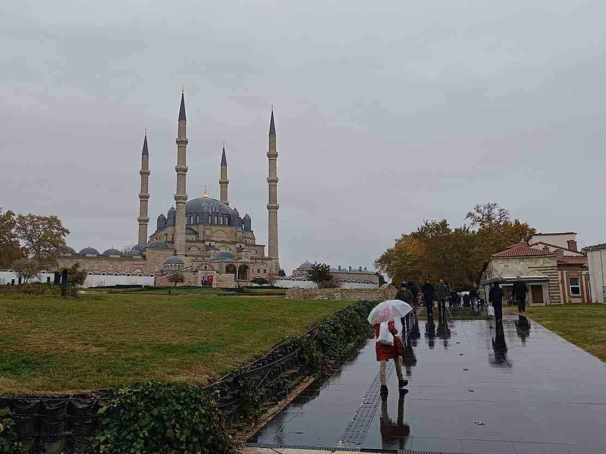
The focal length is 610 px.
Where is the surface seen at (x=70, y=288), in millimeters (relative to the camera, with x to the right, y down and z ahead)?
(-9422, 2474, 24475)

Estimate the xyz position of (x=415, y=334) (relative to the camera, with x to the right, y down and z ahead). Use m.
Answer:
(3.25, 3.12, 18.15)

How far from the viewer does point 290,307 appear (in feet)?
83.7

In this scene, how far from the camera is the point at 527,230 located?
58.1 meters

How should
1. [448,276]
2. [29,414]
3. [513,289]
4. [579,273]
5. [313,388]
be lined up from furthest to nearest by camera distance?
[448,276] → [579,273] → [513,289] → [313,388] → [29,414]

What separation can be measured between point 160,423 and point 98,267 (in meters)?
73.8

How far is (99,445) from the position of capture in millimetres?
6053

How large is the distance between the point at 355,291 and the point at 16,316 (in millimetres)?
26465

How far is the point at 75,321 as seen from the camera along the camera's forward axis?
15036mm

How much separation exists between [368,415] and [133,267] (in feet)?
234

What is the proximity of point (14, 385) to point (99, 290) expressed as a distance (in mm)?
38705

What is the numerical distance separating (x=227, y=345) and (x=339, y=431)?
554 cm

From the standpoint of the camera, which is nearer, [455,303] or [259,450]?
[259,450]

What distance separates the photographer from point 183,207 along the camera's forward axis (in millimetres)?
72506

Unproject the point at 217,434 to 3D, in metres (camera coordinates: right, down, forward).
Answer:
(-0.90, 2.16, 6.42)

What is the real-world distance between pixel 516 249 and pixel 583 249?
11.6 feet

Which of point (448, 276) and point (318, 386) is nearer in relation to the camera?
point (318, 386)

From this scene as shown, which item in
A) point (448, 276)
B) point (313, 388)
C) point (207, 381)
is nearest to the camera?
point (207, 381)

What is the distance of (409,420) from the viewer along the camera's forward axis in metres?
7.84

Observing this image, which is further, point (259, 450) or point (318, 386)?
point (318, 386)

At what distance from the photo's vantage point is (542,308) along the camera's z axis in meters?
28.5

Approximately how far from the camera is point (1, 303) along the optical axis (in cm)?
1732

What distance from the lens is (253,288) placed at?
55.3 meters
